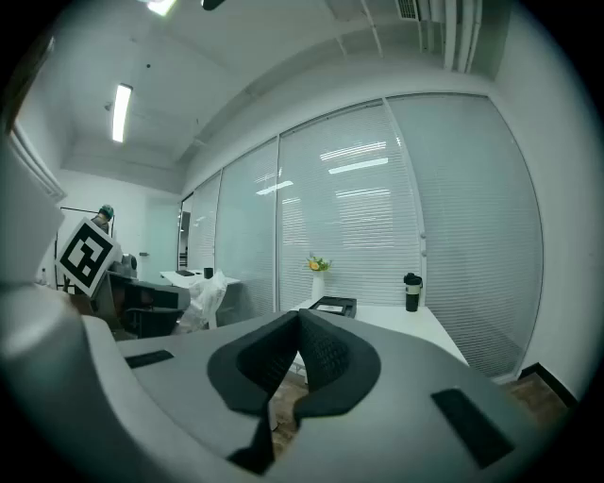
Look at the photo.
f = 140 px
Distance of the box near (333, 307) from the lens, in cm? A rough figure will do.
Maybe 65 cm.
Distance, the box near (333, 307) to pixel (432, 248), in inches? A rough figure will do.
The distance is about 26 in.
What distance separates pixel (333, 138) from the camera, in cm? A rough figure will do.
The depth is 105 cm.
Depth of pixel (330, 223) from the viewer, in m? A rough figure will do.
About 1.01 m.
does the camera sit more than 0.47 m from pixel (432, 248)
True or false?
true
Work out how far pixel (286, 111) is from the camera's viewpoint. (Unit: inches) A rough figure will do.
Somewhere near 54 in.
